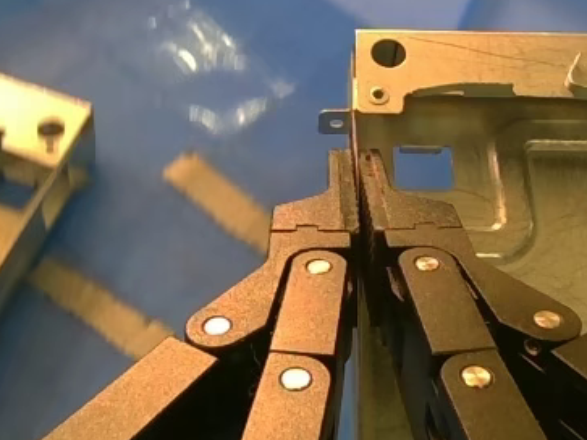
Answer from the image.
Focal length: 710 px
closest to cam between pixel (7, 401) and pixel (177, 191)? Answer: Pixel (7, 401)
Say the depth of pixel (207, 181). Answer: Approx. 27.0 cm
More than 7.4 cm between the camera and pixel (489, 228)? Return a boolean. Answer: True
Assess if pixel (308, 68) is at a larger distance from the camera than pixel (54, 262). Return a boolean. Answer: True
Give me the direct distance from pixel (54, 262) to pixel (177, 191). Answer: Approx. 5.1 cm
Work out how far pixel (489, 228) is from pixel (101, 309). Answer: Approx. 13.1 cm
